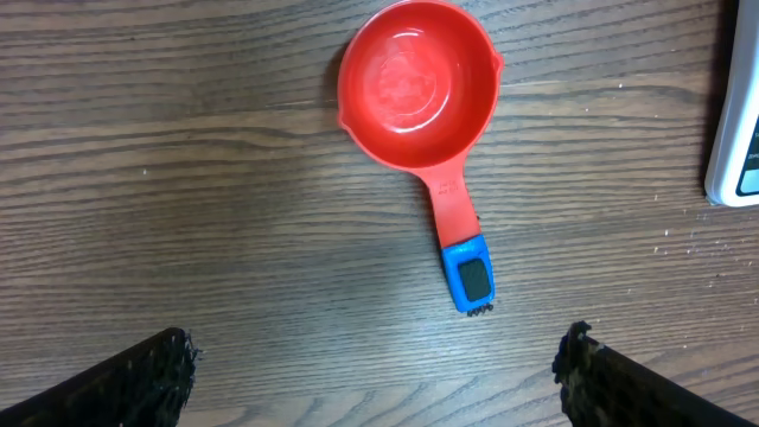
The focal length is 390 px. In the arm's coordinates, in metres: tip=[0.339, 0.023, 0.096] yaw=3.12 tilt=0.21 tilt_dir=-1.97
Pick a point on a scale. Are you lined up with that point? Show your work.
Scale: pixel (731, 185)
Spot straight below the gripper: (363, 228)
Error right in the picture ≈ 0.182 m
Error up in the picture ≈ 0.025 m
Picture right, in the arm's axes = (cos(yaw), sin(yaw)) = (cos(3.12), sin(3.12)) = (-1.000, 0.022)
Picture up, in the arm's axes = (-sin(yaw), cos(yaw)) = (-0.022, -1.000)
Move = error right × picture right + error up × picture up = 0.182 × (-1.000, 0.022) + 0.025 × (-0.022, -1.000) = (-0.183, -0.021) m
Target = tip + move = (0.339, 0.023) + (-0.183, -0.021) = (0.156, 0.002) m
Distance to move = √((-0.183)² + (-0.021)²) = 0.184 m
Lined up (within 0.02 m)? 0.184 ≥ 0.02, so no
